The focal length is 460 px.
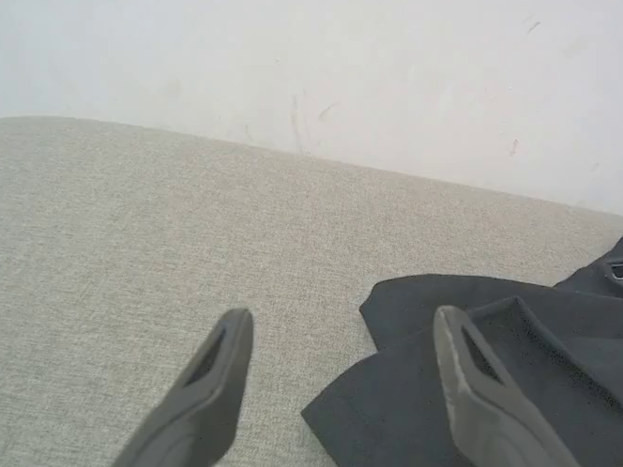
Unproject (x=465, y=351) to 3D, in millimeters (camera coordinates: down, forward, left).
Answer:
(23, 88, -31)

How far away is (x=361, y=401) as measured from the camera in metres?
0.194

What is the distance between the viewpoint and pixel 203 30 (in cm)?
54.8

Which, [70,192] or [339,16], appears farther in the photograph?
[339,16]

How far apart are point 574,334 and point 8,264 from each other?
302 mm

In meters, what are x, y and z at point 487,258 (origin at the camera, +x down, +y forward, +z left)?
(0.016, 0.297, -0.117)

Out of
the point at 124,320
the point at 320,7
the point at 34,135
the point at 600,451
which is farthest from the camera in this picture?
the point at 320,7

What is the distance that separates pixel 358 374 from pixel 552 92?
0.457m

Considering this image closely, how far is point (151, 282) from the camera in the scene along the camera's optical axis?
0.824ft

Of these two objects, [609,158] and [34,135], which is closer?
[34,135]

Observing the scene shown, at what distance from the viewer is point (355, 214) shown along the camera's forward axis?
0.336m

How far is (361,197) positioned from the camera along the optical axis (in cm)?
36.4

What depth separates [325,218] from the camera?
32.5cm

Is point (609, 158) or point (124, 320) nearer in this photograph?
point (124, 320)

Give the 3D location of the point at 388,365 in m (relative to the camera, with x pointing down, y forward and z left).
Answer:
(0.062, 0.209, -0.036)

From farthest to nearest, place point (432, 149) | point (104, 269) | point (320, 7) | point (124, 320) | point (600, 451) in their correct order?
point (432, 149)
point (320, 7)
point (104, 269)
point (124, 320)
point (600, 451)

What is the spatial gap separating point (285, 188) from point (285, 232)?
68 mm

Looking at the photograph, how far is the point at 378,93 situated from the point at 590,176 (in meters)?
0.285

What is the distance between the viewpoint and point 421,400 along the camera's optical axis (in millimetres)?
195

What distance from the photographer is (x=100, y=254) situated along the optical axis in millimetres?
270

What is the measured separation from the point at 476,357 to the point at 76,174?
1.104ft

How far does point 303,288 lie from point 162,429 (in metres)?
0.184

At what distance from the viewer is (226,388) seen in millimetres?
82
